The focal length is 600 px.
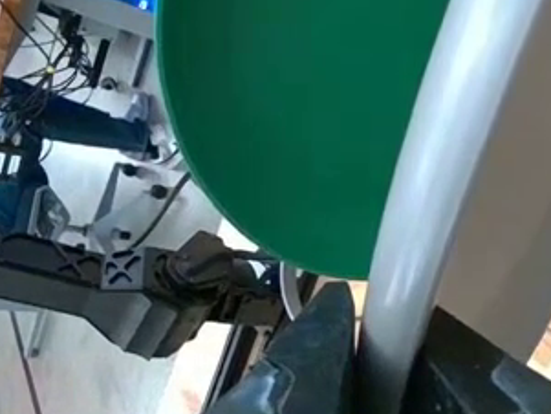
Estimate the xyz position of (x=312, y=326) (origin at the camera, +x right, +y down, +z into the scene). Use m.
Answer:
(0.005, 0.016, 0.080)

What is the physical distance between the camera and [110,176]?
2858mm

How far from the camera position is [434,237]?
0.070 meters

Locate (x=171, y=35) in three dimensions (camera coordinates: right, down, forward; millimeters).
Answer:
(-42, -69, 241)

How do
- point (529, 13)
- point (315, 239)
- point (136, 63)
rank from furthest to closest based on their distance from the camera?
point (136, 63) > point (315, 239) > point (529, 13)

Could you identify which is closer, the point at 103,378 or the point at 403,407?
the point at 403,407

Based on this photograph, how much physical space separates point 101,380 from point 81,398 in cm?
26.8

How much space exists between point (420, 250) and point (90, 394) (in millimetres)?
3153

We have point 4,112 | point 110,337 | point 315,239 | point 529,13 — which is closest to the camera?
point 529,13

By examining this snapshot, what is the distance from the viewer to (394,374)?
3.05 inches

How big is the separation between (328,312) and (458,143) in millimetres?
32

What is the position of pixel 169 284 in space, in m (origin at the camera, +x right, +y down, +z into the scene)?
(-0.081, 0.060, 0.466)

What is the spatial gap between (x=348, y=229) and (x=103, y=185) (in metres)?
2.754

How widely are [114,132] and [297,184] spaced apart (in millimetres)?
2246

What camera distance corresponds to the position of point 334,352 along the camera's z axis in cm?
7.3

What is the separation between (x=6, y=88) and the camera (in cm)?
198.7

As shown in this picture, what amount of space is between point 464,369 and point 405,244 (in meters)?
0.016

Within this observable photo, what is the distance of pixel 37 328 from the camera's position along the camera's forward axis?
12.481 feet

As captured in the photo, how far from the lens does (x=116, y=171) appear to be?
9.236ft

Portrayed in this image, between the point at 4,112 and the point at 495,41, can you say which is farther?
the point at 4,112

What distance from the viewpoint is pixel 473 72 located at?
0.065m

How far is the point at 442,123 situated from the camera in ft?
0.223

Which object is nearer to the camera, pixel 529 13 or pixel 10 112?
pixel 529 13
